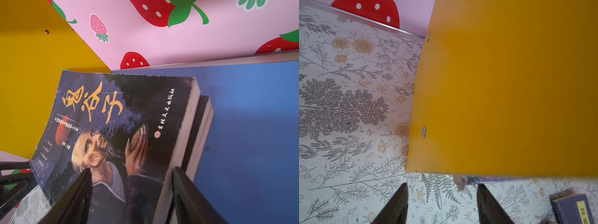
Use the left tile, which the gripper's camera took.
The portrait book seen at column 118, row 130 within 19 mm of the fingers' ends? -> no
